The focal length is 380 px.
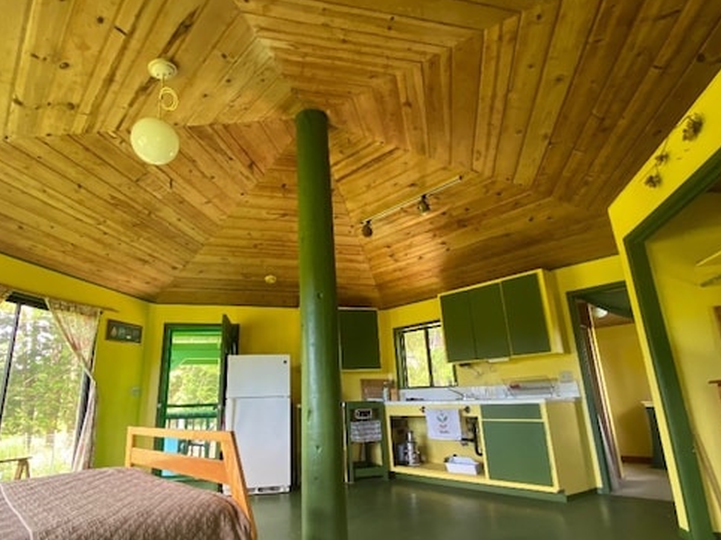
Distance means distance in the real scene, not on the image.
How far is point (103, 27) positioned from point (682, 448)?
407cm

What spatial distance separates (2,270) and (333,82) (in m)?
3.26

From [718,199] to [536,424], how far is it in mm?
2176

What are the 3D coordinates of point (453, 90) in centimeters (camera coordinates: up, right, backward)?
(111, 55, -257)

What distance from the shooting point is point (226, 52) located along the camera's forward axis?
2194mm

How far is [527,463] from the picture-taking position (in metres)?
3.54

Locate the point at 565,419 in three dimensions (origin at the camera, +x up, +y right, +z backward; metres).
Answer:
(-1.43, 1.89, -3.68)

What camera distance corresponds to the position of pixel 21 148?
2410 mm

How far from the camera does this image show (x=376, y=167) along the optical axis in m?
3.54

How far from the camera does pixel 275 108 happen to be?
277 cm

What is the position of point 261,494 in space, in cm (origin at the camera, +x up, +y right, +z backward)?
(-235, -104, -371)

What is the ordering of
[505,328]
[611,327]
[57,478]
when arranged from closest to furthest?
1. [57,478]
2. [505,328]
3. [611,327]

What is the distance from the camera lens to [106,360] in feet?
13.0

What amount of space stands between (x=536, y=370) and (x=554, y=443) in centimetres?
88

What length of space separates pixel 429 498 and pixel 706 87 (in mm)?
3522

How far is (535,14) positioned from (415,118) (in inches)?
38.2

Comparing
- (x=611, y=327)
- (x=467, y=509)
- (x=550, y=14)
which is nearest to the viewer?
(x=550, y=14)

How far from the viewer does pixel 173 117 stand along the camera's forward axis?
2588 millimetres

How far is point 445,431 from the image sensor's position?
13.7 feet

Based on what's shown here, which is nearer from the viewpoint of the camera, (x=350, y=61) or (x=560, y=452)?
(x=350, y=61)

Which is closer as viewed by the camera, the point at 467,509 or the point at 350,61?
the point at 350,61

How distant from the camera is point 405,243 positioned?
4.47 meters

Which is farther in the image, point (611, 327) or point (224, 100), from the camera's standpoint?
point (611, 327)
